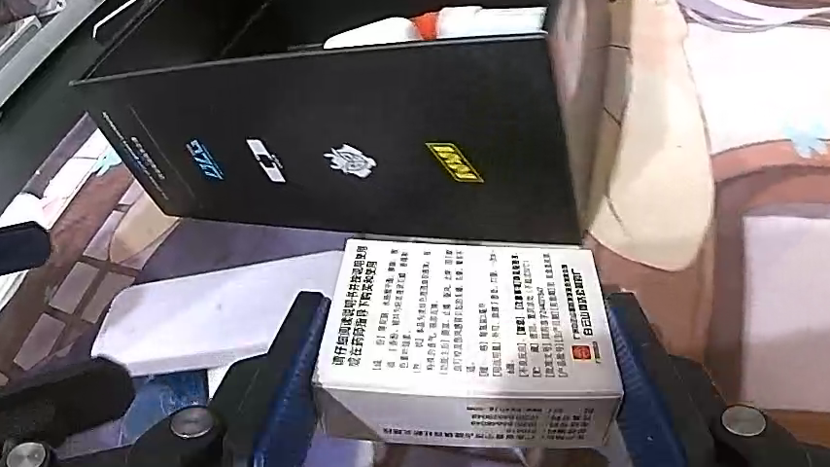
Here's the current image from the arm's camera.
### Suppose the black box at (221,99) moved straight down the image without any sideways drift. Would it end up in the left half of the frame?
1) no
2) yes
2

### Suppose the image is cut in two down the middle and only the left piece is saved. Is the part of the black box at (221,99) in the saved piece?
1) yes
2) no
1

